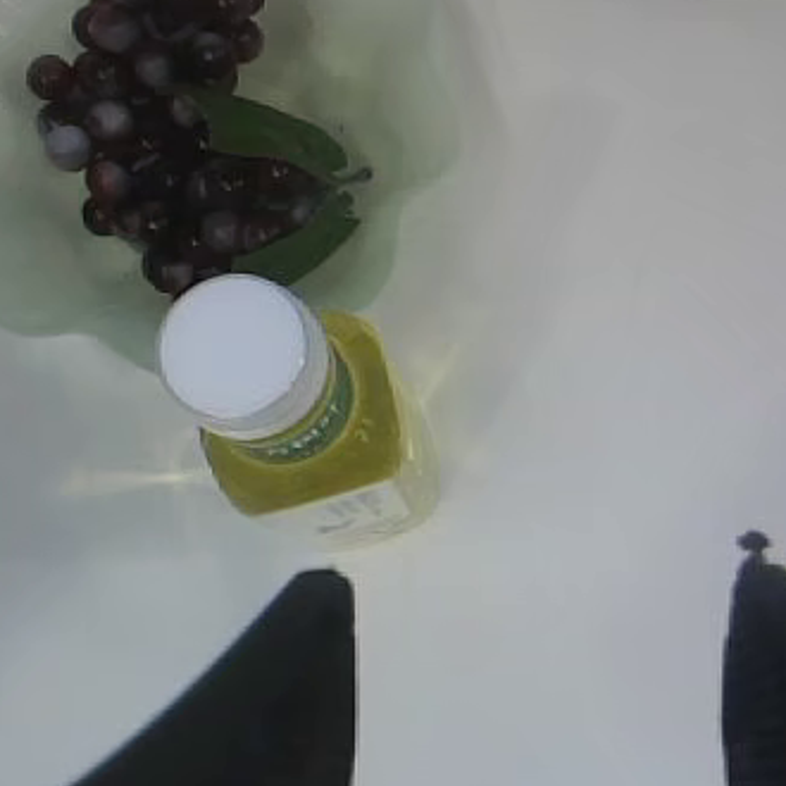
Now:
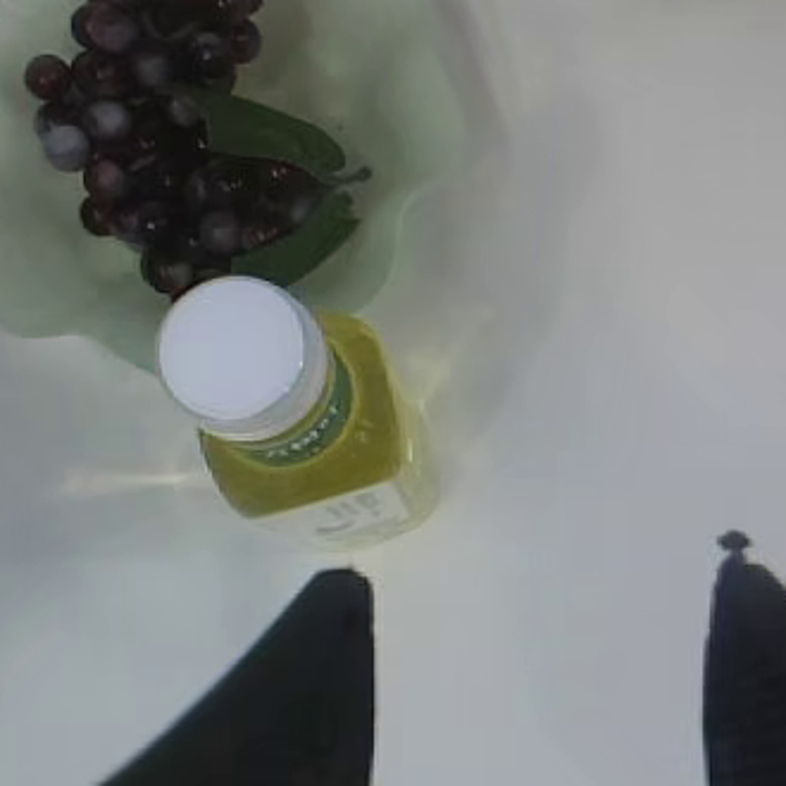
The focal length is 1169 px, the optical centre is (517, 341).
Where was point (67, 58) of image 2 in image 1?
[69, 58]
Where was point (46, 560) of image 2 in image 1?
[48, 559]
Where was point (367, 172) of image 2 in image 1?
[369, 172]
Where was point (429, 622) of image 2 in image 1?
[430, 621]
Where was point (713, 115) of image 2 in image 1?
[713, 115]
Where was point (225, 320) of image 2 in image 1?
[226, 318]
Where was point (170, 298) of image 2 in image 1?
[171, 297]
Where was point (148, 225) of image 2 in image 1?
[150, 224]
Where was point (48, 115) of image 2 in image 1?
[51, 115]
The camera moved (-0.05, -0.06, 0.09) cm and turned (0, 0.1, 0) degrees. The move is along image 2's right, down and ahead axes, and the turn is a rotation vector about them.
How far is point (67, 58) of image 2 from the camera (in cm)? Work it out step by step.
In image 1: (69, 58)
Lens distortion: small
With the camera's turn undone = (69, 58) rotated by (0, -0.1, 0) degrees = (67, 58)
Parallax in x = 67 - 67 = 0 px, too small to triangulate
Depth ≈ 50.7 cm
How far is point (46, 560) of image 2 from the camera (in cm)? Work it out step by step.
In image 1: (48, 559)
Lens distortion: small
With the camera's turn undone = (48, 559) rotated by (0, -0.1, 0) degrees = (46, 559)
Parallax in y = 559 - 560 = -1 px, too small to triangulate
Depth ≈ 48.5 cm
